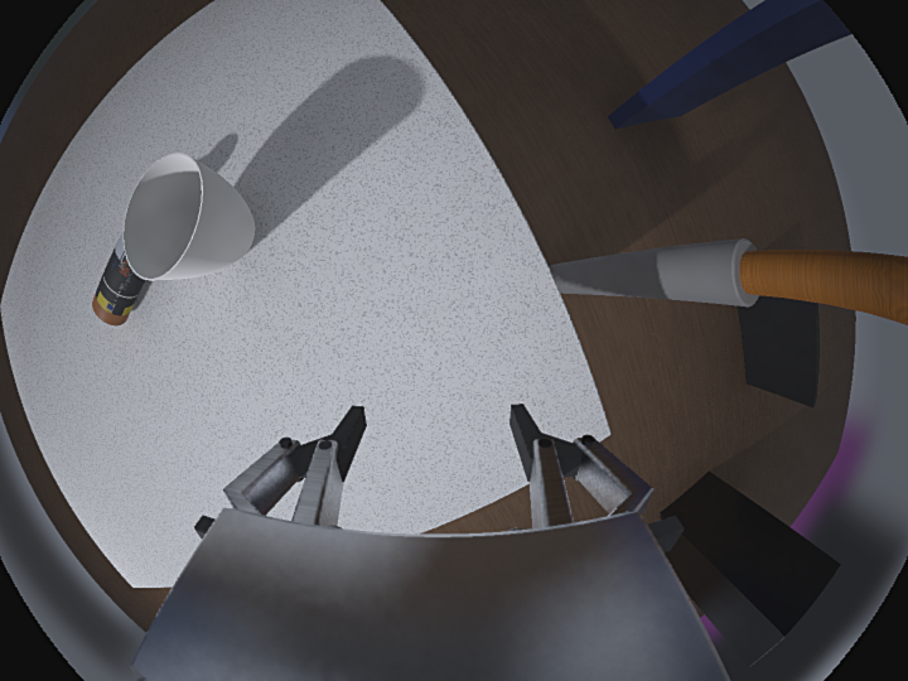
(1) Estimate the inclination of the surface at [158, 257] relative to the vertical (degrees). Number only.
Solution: 4
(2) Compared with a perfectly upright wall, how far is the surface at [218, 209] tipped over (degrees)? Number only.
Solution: 2
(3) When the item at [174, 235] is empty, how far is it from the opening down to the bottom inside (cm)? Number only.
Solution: 9.5
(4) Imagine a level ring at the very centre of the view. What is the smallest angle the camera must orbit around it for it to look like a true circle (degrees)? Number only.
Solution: 11
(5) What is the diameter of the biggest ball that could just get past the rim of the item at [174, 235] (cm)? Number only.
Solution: 8.5
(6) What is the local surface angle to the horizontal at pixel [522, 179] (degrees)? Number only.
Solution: 0
